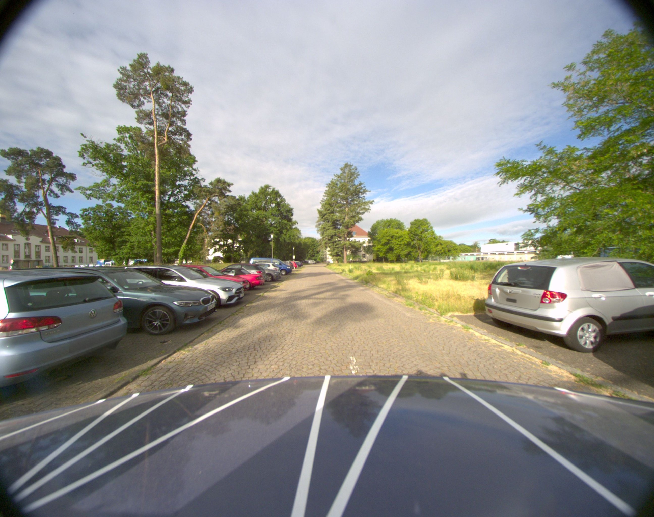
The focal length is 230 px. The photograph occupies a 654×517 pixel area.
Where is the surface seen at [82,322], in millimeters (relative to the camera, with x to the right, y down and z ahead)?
(-3323, 835, 3107)

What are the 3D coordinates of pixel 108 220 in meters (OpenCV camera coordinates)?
(-57.01, -10.53, 59.56)

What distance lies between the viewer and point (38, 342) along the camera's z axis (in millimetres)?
2604

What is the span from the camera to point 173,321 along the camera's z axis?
4.91m

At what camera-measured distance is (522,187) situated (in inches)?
312

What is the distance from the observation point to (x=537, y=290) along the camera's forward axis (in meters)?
4.43

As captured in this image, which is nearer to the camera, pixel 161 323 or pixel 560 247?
pixel 161 323

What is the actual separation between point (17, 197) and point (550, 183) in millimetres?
64188

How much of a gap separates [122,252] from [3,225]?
5555 cm

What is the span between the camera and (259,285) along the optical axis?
40.8ft

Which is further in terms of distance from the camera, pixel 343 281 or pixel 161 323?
pixel 343 281

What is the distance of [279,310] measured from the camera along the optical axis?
304 inches

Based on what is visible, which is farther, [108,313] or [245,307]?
[245,307]

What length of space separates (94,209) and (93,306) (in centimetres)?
7851

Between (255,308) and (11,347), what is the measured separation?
615 centimetres

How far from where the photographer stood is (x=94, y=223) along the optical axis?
199 ft

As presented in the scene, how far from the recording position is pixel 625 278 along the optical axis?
3792 mm

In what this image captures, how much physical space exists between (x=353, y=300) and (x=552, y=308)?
636 centimetres

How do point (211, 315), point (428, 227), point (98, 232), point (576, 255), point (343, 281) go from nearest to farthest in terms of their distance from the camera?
1. point (211, 315)
2. point (576, 255)
3. point (343, 281)
4. point (428, 227)
5. point (98, 232)

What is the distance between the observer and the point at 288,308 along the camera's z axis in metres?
8.15

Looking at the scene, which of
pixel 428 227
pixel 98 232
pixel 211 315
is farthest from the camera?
pixel 98 232

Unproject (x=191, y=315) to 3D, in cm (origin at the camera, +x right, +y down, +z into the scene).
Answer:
(-311, 123, 521)

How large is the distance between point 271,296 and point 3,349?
903 cm
